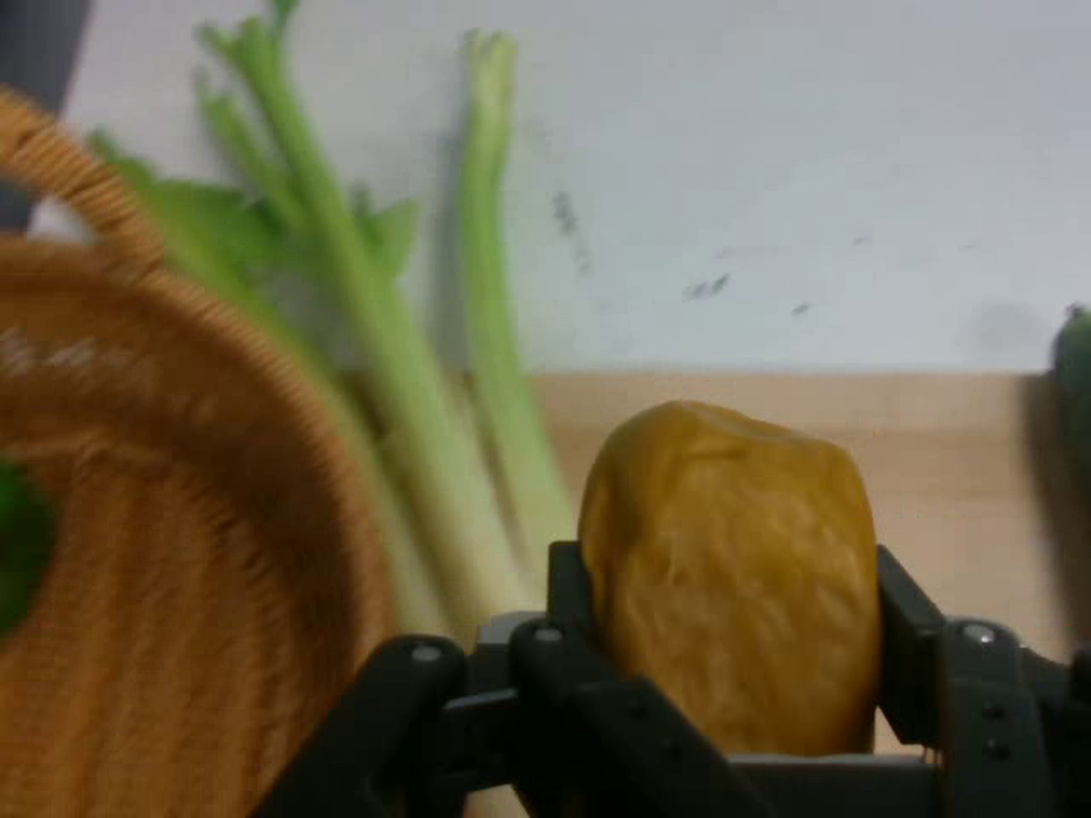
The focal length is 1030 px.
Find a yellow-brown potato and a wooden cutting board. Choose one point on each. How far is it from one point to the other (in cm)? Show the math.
Yellow-brown potato: at (732, 571), depth ~ 14.8 cm
Wooden cutting board: at (955, 445), depth ~ 33.1 cm
Difference in the image plane ~ 10.4 cm
Depth difference = 33.1 - 14.8 = 18.3 cm
Straight-line distance = sqrt(difference in the image plane**2 + depth difference**2) = sqrt(10.4**2 + 18.3**2) = 21.0 cm
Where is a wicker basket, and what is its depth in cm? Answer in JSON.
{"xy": [186, 561], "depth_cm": 33.1}
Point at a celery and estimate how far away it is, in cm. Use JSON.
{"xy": [409, 409], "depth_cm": 31.3}
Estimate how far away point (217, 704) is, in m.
0.312
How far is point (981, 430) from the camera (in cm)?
33.2
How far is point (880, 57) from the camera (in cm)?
40.9
